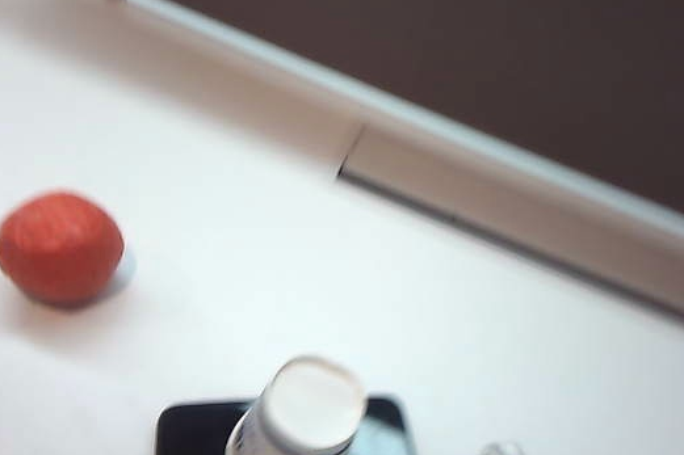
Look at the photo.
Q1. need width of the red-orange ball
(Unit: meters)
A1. 0.071

